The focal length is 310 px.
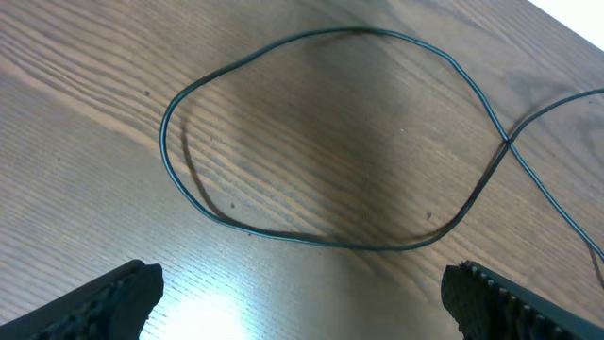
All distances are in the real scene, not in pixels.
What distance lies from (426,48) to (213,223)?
274 mm

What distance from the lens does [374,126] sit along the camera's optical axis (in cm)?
29.9

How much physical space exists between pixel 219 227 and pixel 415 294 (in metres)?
0.192

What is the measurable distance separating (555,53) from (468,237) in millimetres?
240

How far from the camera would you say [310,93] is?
0.291 meters

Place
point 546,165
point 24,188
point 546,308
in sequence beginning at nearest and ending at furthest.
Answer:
point 546,308 → point 24,188 → point 546,165

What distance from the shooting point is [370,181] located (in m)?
0.291

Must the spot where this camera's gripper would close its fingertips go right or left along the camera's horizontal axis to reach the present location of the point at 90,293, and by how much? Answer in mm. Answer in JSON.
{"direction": "left", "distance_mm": 49}

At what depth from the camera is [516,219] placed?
0.315 m

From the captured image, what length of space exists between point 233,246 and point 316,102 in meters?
0.151

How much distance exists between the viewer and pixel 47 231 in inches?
9.43

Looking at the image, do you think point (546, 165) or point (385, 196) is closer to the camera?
point (385, 196)

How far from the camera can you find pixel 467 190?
1.013 ft

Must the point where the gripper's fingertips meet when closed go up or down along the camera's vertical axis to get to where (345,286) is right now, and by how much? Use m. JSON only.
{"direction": "down", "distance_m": 0.071}

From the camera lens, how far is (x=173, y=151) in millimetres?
263

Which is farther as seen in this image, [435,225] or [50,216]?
[435,225]

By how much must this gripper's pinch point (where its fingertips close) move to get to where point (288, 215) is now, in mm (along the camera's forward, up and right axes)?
(179, -7, -13)

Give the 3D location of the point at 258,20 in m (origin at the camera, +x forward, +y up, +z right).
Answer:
(0.290, 0.143, -0.044)

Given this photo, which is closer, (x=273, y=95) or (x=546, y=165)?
(x=273, y=95)

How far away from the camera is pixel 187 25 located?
0.278 metres

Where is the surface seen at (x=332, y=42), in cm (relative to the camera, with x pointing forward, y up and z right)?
(30.1, 12.6, 2.8)

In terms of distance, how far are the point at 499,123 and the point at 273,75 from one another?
0.243 metres

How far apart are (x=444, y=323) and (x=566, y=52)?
1.096 feet

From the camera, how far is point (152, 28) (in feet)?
0.891

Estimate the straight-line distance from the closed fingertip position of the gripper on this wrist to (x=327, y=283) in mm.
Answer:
192

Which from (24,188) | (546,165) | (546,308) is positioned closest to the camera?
(546,308)

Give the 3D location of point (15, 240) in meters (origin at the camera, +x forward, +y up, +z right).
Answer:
(0.235, -0.054, -0.224)
